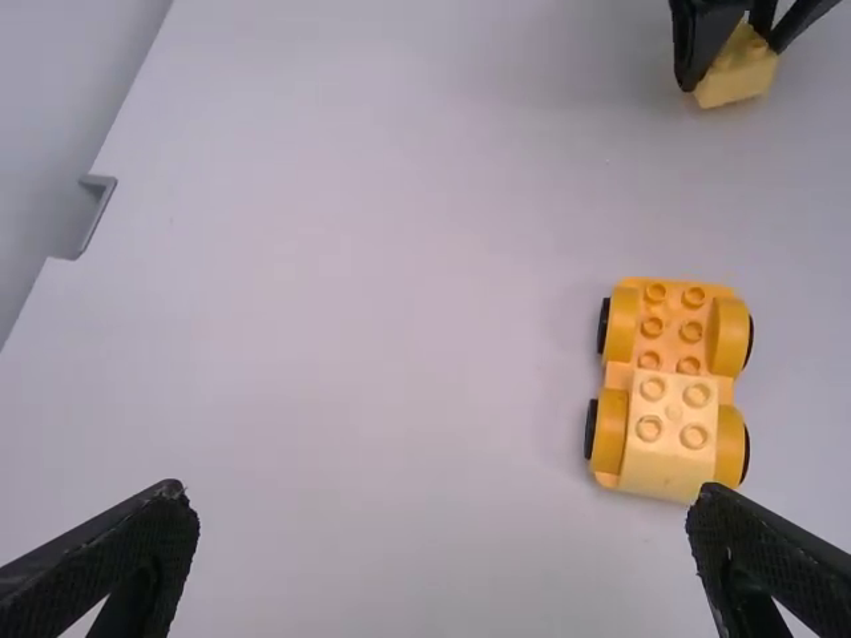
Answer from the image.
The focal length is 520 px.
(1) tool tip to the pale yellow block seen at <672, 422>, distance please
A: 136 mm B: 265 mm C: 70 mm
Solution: A
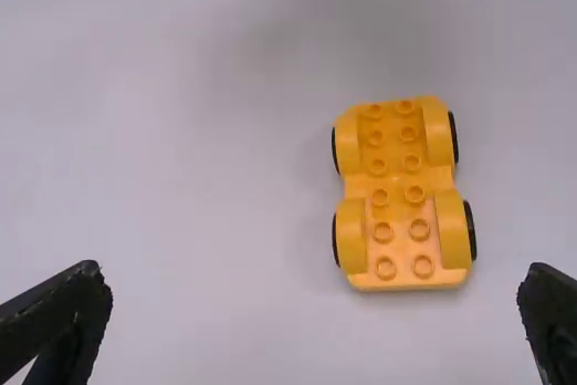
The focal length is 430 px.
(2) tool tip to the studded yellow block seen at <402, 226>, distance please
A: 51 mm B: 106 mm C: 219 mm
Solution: B
